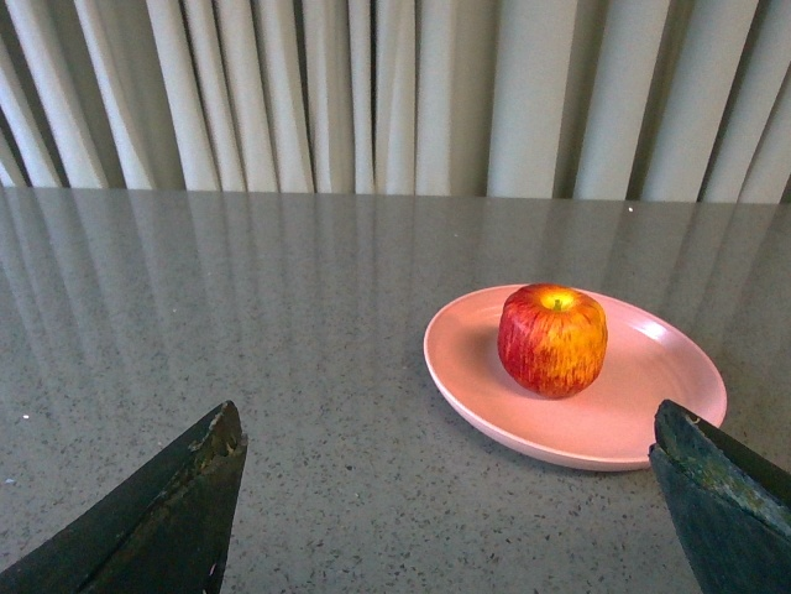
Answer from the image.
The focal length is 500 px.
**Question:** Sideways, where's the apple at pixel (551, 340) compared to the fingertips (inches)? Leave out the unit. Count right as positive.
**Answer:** +3.4

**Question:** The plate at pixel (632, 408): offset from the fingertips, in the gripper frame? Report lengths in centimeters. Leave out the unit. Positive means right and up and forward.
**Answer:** (+14.8, -15.2, +16.9)

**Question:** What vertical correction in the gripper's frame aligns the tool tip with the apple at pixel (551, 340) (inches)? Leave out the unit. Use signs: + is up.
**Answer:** -3.8

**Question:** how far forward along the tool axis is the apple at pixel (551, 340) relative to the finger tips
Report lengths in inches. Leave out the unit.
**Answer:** 6.6

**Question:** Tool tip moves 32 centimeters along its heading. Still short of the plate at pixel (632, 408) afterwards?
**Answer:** no

